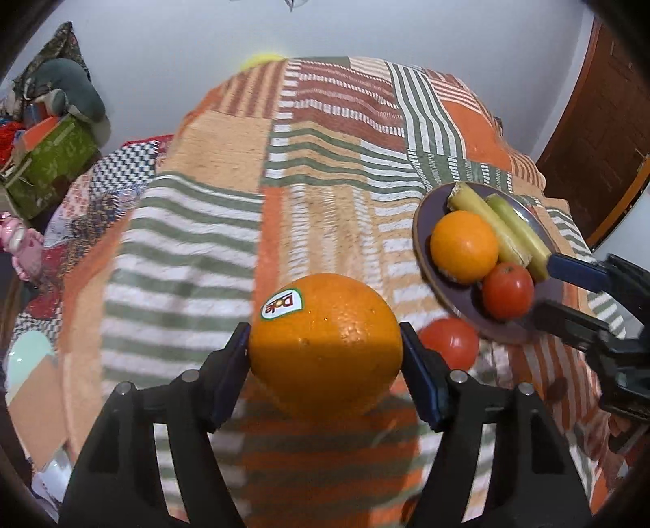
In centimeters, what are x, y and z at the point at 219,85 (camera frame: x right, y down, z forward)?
(-19.3, -32.1, 34.1)

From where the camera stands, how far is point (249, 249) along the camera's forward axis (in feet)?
0.682

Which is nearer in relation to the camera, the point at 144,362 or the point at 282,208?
the point at 144,362

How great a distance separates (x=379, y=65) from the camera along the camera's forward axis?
1.269ft

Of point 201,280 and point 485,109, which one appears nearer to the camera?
point 201,280

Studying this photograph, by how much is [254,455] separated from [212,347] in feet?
0.265

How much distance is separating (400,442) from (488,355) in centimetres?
9.9

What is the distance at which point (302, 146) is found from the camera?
26.4 cm

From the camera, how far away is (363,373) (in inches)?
3.35

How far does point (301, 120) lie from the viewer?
0.278 meters

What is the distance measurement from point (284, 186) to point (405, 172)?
0.159 metres

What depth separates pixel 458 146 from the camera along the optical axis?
0.332 meters

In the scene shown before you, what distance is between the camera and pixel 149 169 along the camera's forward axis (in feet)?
1.559

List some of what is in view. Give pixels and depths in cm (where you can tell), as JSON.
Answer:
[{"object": "wooden door", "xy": [601, 122]}, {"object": "Dole sticker", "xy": [282, 304], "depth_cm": 9.7}, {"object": "striped patchwork quilt", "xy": [325, 171], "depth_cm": 26.2}]

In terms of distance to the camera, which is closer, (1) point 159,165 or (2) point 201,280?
(2) point 201,280

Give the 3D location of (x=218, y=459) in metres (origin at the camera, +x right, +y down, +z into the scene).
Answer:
(-0.066, 0.121, 0.107)

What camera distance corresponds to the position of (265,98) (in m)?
0.285

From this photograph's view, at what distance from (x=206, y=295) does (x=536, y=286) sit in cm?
31.7
